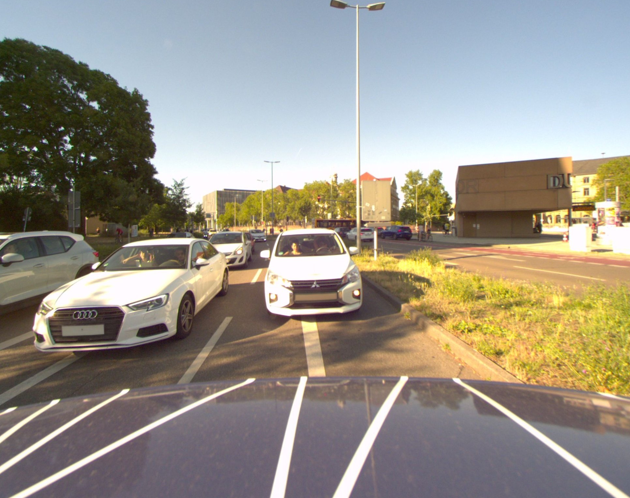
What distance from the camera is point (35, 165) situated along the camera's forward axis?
26.2 metres

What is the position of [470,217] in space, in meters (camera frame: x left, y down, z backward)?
(-17.44, -3.68, -34.03)

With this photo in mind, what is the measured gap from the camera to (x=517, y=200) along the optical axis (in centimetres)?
2903

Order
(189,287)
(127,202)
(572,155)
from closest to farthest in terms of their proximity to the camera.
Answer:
(189,287)
(127,202)
(572,155)

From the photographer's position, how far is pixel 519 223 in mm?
32536

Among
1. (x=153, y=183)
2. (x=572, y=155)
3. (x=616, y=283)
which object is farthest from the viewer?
(x=153, y=183)

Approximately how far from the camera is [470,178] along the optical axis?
30426 millimetres

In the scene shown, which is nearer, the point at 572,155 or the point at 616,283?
the point at 616,283

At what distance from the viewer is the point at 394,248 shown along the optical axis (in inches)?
877

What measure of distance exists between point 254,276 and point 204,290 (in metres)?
5.10

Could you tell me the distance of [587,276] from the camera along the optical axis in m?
9.55

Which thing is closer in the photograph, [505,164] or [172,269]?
[172,269]

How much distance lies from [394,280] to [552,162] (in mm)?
28974

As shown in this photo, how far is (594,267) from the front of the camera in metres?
11.3

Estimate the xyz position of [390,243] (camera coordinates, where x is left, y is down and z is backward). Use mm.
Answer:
(-6887, -595, -27647)

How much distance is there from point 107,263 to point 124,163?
30.9 metres

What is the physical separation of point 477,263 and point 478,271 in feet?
7.19

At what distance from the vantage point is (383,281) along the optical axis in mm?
8301

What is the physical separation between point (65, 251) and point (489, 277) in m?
11.7

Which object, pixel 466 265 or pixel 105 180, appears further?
pixel 105 180

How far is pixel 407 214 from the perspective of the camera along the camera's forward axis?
1872 inches

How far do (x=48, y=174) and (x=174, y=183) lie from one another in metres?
10.8

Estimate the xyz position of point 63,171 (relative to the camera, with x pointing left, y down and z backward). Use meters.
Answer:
(22.03, -6.77, -24.72)
